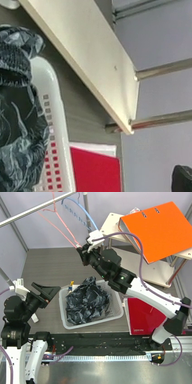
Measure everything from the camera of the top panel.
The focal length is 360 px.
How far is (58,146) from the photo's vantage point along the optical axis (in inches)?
20.29

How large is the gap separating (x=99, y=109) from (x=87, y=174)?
183 mm

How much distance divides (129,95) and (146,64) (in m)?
0.200

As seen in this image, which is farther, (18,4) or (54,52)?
(54,52)

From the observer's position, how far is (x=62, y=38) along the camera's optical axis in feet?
2.156

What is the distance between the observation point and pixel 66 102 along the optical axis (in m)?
0.744

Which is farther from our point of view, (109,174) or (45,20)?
(109,174)

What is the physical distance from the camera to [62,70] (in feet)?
2.478

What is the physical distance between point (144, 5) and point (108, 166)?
525mm

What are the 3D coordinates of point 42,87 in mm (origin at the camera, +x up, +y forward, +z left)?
(12, 516, 77)

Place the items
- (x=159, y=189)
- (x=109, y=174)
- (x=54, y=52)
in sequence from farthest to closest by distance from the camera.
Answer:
(x=159, y=189) → (x=109, y=174) → (x=54, y=52)

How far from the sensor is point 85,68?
0.712m

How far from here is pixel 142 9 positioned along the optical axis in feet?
3.611

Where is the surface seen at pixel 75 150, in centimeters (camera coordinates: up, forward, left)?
(-11.4, 72.5, 4.3)

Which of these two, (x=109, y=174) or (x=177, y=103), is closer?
(x=109, y=174)

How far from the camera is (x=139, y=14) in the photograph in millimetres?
1111

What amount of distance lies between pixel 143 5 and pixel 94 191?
60.8 centimetres

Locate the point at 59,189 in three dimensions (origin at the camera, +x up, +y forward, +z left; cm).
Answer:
(-13.7, 50.8, 5.4)

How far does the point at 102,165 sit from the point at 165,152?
227 mm

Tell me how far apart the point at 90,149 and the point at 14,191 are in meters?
0.410

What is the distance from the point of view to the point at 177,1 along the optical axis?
1063 mm

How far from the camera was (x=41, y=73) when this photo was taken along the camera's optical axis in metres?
0.513

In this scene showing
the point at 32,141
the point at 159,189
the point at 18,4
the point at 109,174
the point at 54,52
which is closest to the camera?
the point at 32,141
